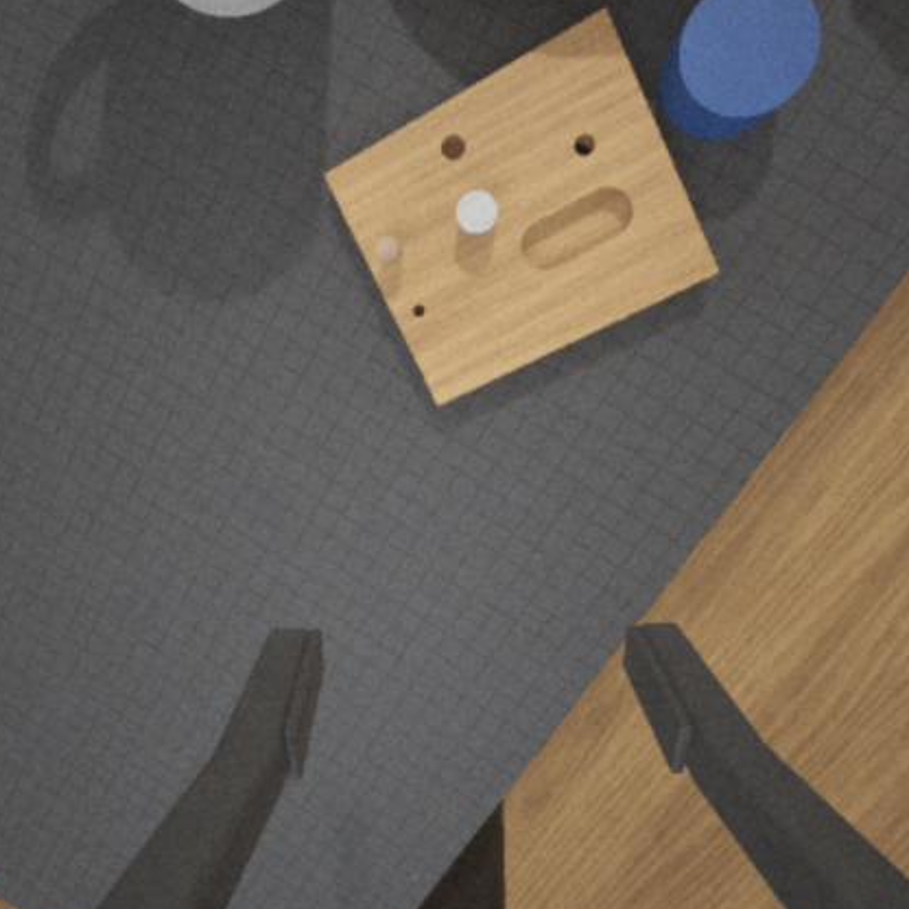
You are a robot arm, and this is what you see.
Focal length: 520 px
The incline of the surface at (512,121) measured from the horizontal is 0 degrees.
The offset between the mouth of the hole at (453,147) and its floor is 6 millimeters.
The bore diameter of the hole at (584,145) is 6 millimeters.
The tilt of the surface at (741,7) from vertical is 90 degrees.
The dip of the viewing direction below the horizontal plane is 75 degrees.
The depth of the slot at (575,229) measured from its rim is 5 millimeters.
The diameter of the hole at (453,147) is 8 millimeters.
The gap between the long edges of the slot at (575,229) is 16 millimeters.
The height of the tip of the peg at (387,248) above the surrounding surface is 8 millimeters.
